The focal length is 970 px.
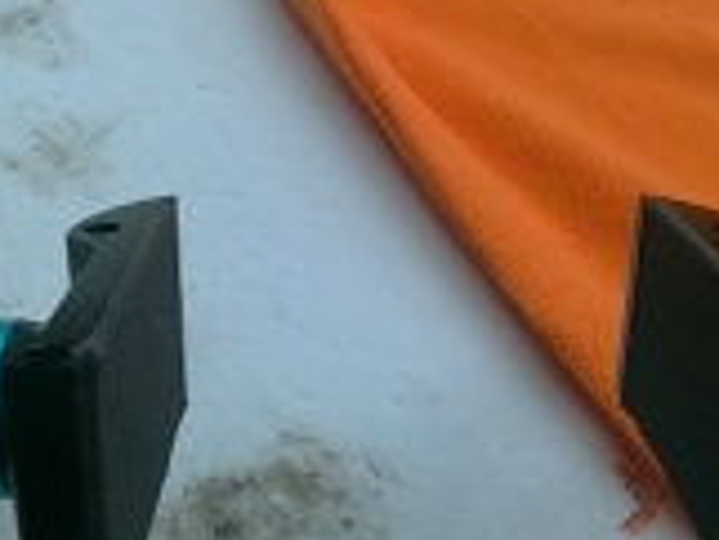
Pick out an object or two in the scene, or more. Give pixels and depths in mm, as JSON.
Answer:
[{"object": "sheet", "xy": [270, 519], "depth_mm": 128}]

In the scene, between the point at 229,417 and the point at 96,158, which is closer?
the point at 229,417

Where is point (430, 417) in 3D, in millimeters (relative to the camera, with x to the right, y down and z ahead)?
(10, 22, 143)

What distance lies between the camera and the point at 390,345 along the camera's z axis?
0.490 ft

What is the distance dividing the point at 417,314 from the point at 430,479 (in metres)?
0.03

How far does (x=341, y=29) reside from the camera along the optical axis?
186 mm

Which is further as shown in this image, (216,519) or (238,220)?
(238,220)

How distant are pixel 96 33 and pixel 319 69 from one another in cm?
4.4

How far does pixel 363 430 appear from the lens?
14.0 centimetres

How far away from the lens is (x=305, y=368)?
5.68 inches

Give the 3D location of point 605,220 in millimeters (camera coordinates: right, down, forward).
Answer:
(43, -9, 172)

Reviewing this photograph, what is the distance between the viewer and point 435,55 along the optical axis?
0.621 ft

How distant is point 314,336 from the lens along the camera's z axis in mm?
148

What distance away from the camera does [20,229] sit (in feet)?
0.49

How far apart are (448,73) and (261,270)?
0.195ft

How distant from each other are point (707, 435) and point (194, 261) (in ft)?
0.28

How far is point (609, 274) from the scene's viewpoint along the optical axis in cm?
16.5
